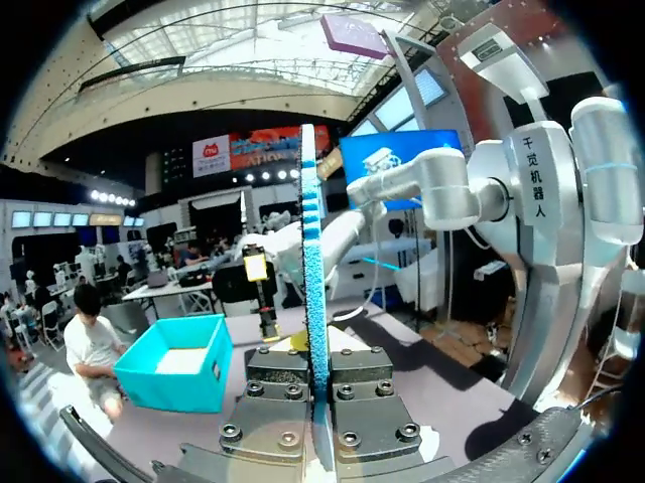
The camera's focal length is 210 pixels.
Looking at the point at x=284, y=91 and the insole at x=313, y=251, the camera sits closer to the insole at x=313, y=251.
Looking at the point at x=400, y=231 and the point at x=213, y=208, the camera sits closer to the point at x=400, y=231.
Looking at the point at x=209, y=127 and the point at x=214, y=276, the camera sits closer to the point at x=214, y=276.
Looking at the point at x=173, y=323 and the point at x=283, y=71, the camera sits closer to the point at x=173, y=323.
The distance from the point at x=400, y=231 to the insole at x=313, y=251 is 3.9 m.
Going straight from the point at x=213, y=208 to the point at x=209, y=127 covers 2.4 m.
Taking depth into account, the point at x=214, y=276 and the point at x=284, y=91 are 6.0 m apart.
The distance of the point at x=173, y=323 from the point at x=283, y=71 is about 5.9 m.
